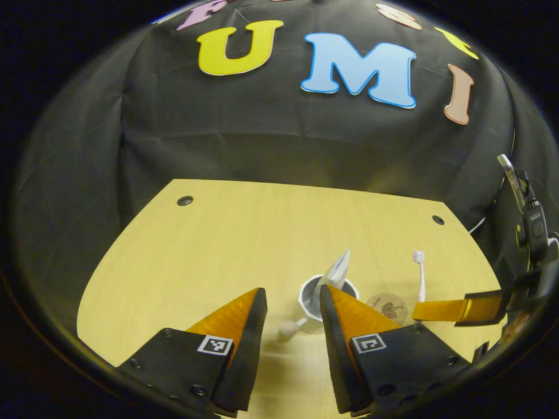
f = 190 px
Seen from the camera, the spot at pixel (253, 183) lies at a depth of 66.6 cm.
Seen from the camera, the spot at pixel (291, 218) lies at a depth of 51.2 cm.
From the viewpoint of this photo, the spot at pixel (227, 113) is 58.8 cm away.
